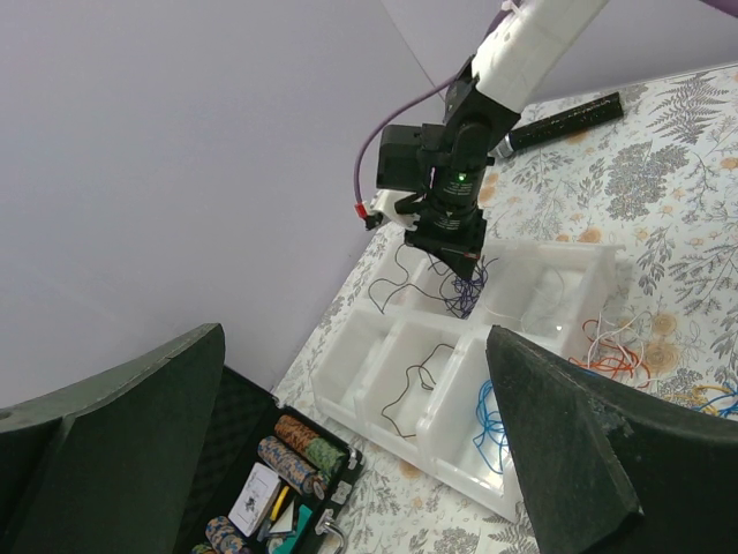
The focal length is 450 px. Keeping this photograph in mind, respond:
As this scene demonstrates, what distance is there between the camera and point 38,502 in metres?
0.064

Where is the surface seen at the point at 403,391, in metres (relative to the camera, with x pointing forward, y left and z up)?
(0.670, -0.064, -0.163)

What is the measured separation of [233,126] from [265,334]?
1.272 ft

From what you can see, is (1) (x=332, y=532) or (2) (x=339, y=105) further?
(2) (x=339, y=105)

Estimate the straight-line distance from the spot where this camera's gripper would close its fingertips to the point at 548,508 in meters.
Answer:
0.073

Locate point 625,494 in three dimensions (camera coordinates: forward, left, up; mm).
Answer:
(73, -43, -35)

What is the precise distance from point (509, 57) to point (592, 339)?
13.48 inches

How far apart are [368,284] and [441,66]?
574 millimetres

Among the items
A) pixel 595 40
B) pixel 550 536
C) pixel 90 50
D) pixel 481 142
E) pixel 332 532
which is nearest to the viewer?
pixel 550 536

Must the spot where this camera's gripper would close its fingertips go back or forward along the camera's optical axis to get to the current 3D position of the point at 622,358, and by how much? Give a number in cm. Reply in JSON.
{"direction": "forward", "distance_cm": 37.2}

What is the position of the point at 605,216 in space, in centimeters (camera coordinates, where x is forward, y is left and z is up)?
(64.9, -35.6, 9.4)

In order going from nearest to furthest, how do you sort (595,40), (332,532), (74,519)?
(74,519) < (332,532) < (595,40)

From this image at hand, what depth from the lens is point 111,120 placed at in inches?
26.94

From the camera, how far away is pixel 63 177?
0.655 m

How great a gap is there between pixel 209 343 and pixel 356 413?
0.541m

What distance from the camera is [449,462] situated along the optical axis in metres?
0.552

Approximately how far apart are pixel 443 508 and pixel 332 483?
16.0 centimetres

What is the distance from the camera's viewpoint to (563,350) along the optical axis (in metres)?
0.492

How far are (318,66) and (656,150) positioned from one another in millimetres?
612

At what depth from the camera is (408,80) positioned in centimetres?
102.9

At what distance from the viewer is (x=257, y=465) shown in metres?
0.748

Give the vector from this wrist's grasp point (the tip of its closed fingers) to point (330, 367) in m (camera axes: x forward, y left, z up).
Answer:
(0.585, 0.047, -0.122)

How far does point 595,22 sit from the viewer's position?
0.764 m

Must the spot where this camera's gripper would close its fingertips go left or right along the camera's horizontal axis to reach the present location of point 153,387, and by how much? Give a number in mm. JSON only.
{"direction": "left", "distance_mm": 44}

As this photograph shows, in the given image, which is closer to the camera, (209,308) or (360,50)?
(209,308)

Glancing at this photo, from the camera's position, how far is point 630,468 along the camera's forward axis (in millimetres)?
71

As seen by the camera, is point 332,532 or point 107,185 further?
point 107,185
